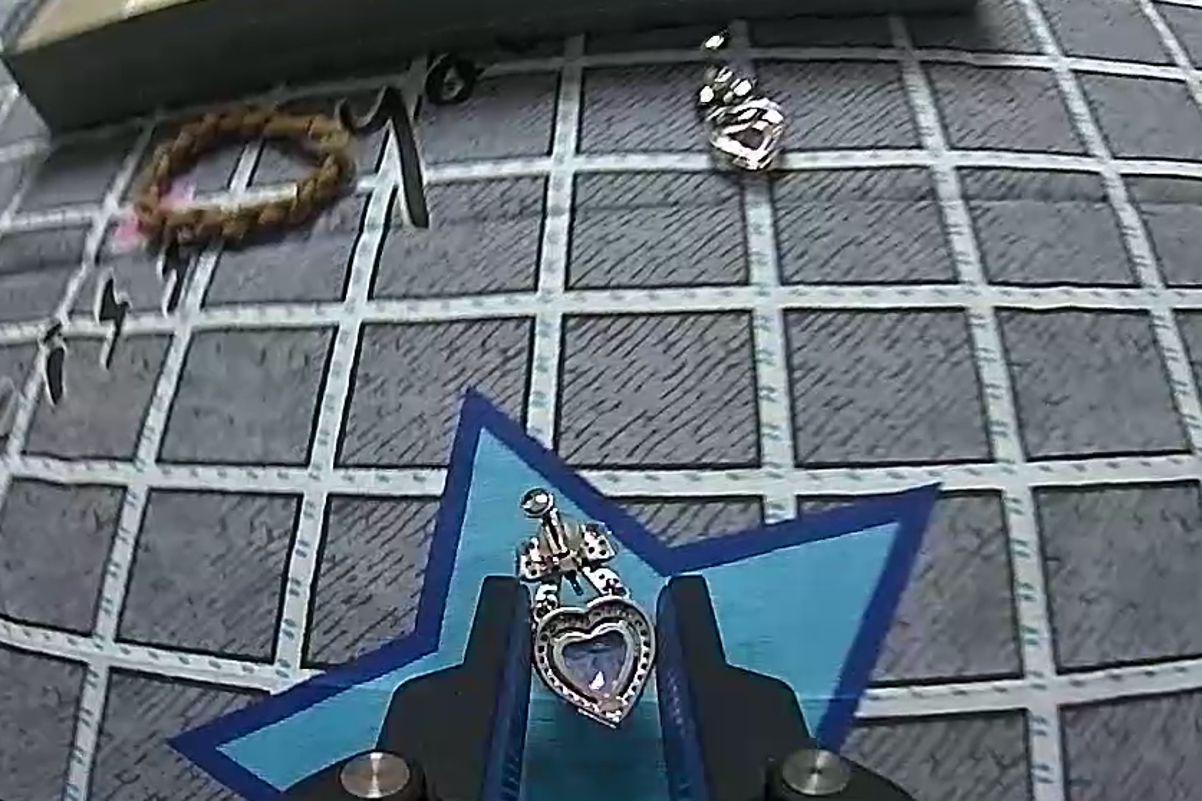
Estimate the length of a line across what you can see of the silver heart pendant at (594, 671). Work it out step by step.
Physical size: about 1.7 cm
Edges: (594, 600), (594, 718)
Size in pixels = 718 - 600 = 118 px
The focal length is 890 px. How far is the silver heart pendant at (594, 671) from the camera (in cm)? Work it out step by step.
Distance = focal length * physical size / size in pixels = 890 * 1.7 / 118 = 12.8 cm
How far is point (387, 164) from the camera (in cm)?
20.8
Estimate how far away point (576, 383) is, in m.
0.168
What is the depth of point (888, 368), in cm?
16.0
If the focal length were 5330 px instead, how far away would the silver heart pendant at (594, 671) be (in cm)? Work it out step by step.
Distance = focal length * physical size / size in pixels = 5330 * 1.7 / 118 = 76.8 cm
